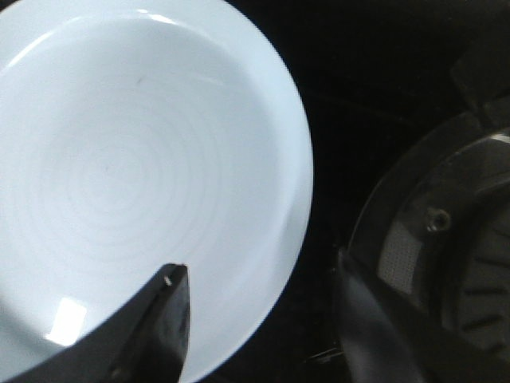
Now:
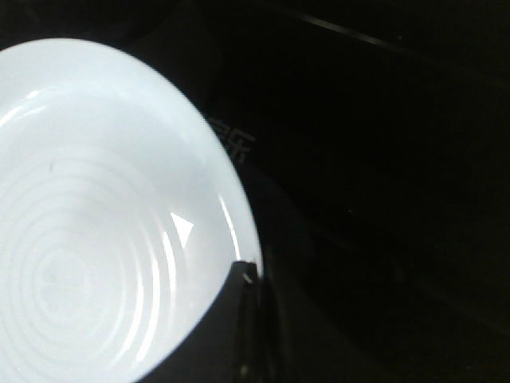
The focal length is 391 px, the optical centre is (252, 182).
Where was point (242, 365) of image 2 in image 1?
on the gripper
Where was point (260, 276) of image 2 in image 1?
on the gripper
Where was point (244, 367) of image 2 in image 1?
on the gripper
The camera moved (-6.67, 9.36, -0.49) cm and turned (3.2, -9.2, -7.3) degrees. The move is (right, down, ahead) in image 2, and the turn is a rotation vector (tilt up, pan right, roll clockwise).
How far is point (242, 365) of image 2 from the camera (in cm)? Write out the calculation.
In image 1: it moves with the camera, so can't triangulate
Depth ≈ 6.6 cm
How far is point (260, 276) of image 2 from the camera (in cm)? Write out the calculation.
In image 1: it moves with the camera, so can't triangulate
Depth ≈ 10.1 cm
